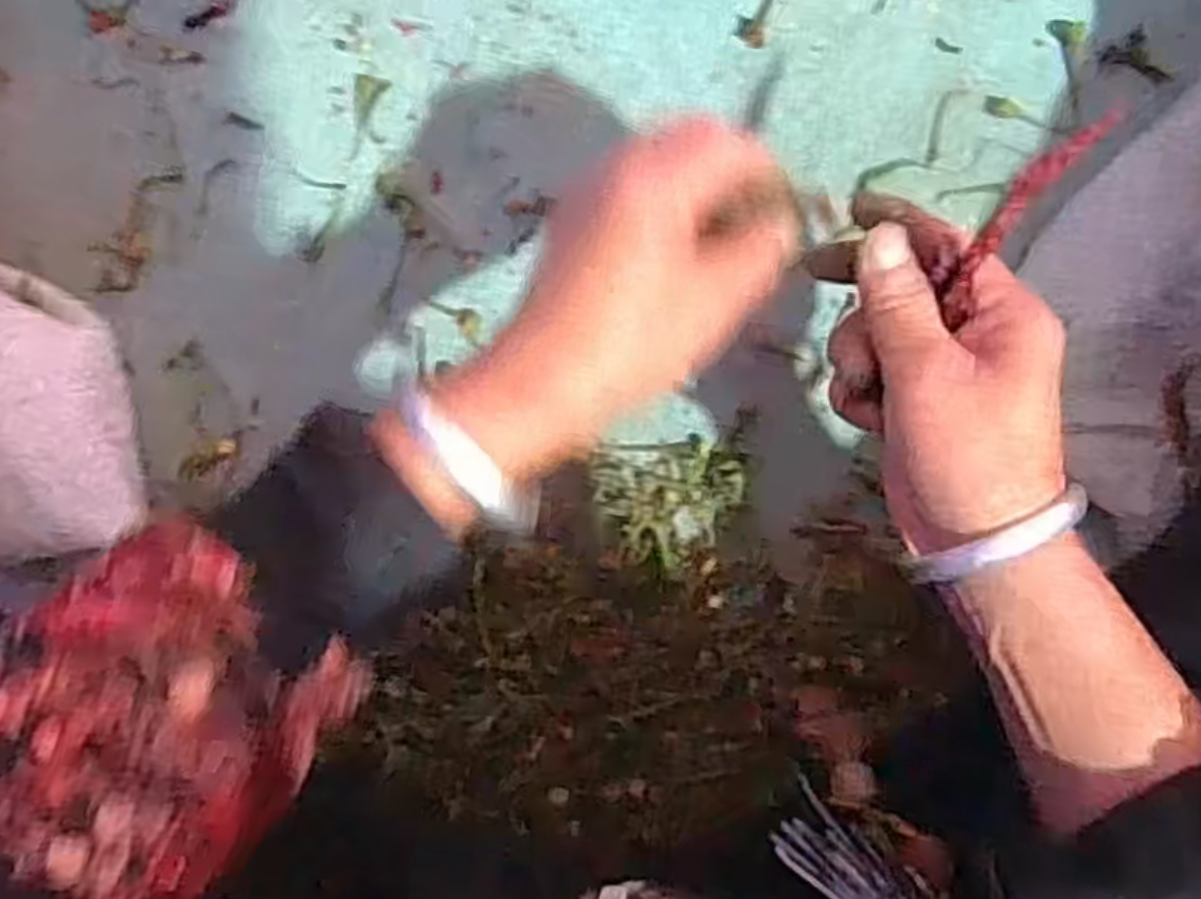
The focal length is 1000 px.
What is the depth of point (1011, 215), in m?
0.308
